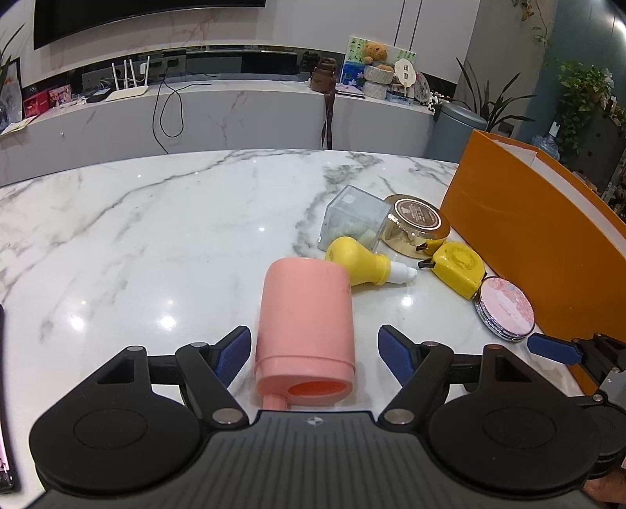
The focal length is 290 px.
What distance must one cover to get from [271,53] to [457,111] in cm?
94.1

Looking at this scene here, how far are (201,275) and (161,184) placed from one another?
0.514 ft

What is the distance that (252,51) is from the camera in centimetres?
114.4

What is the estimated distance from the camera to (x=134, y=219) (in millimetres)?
250

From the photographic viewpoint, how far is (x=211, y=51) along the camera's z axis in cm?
108.6

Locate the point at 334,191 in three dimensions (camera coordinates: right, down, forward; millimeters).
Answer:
(23, -82, 335)

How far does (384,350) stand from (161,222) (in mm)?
231

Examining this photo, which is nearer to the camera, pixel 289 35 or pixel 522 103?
pixel 289 35

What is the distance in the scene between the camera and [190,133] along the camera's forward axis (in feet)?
3.649

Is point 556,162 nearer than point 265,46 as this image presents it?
Yes

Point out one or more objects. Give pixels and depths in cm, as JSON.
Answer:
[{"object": "marble table", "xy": [137, 235], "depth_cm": 23.6}, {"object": "pink cylindrical container", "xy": [305, 329], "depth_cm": 13.7}]

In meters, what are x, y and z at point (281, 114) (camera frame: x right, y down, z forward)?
(-0.145, -0.641, 1.158)

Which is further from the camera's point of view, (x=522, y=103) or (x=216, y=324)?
(x=522, y=103)

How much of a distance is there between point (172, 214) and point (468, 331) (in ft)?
0.957

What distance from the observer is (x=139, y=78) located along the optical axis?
3.266 feet

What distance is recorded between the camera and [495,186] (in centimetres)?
25.3

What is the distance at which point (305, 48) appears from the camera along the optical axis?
1.167 metres

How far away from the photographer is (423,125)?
131.3cm
